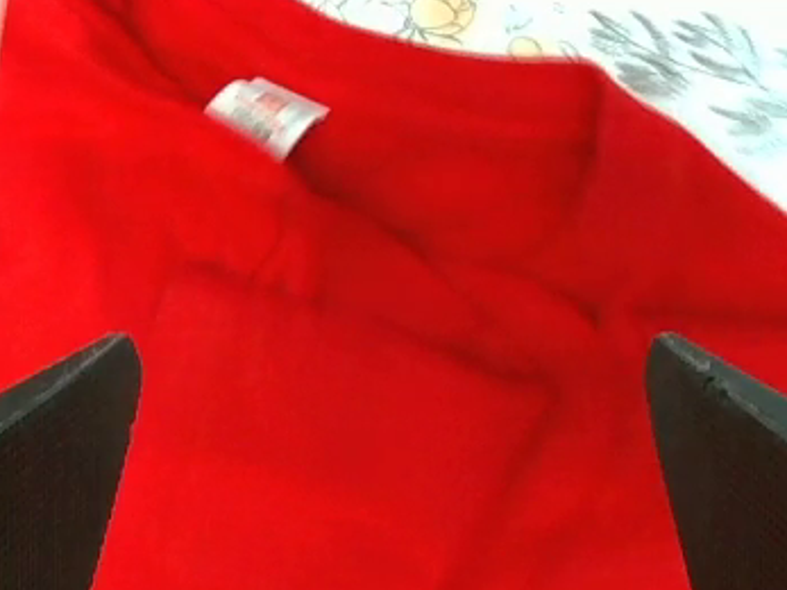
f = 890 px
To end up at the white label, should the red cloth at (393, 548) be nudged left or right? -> left
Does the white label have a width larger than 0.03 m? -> No.
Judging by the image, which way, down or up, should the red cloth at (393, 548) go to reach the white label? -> up
